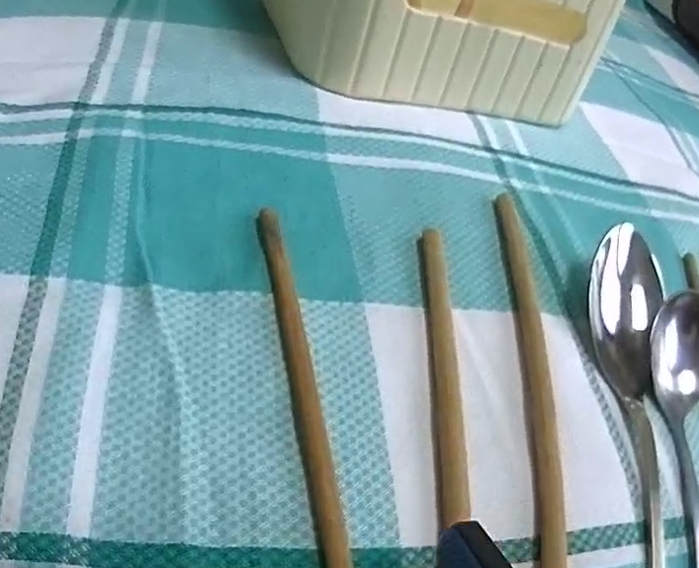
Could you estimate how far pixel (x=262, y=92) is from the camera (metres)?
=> I'd say 0.248 m.
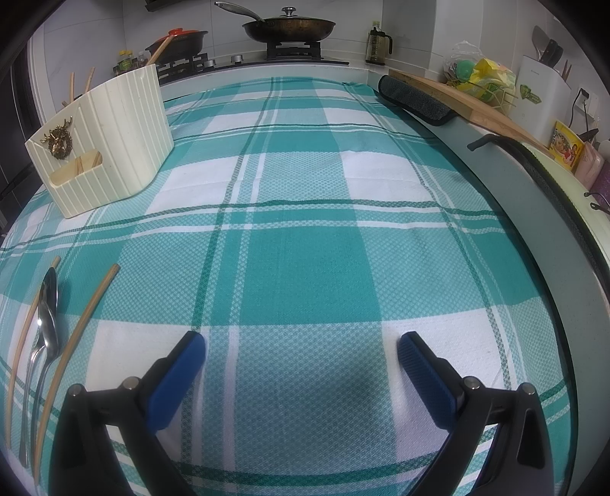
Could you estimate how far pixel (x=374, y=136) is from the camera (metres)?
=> I'd say 0.245 m.
